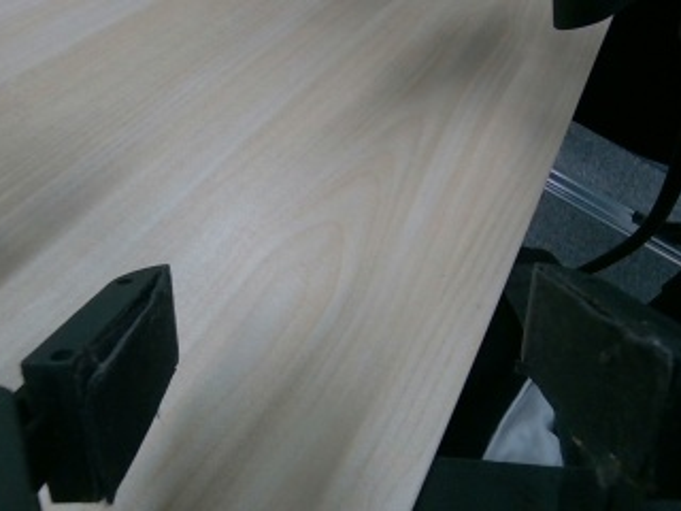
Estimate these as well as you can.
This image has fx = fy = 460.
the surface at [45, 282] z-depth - 0.127 m.
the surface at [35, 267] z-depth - 0.129 m.
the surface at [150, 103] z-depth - 0.172 m.
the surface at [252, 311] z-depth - 0.141 m.
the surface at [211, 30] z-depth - 0.202 m.
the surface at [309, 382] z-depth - 0.135 m.
